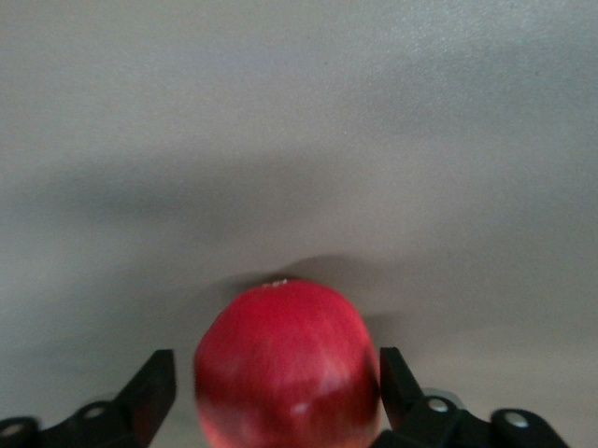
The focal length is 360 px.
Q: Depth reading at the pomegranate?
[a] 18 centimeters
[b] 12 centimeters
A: b
